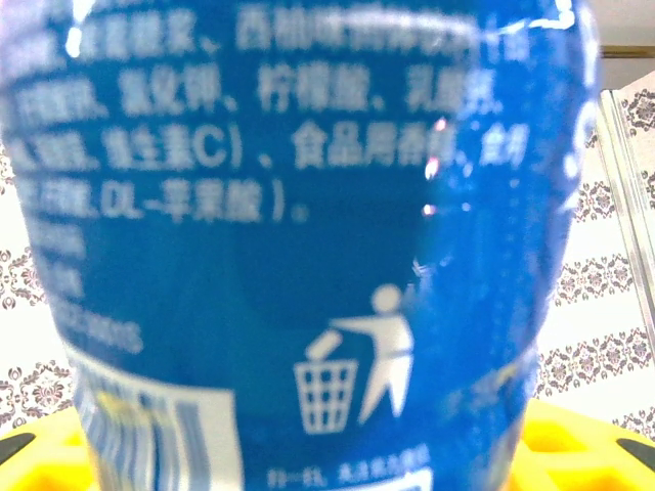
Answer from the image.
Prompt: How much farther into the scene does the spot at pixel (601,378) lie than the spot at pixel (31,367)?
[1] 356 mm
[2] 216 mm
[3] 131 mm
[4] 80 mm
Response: [2] 216 mm

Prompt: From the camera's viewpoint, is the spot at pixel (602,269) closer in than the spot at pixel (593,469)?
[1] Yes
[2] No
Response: [2] No

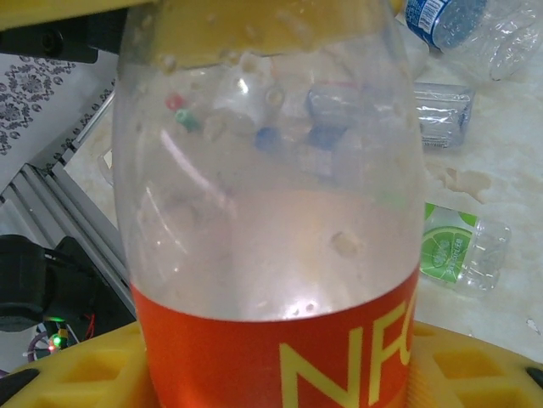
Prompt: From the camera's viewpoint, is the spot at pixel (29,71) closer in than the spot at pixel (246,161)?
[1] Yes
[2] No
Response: [2] No

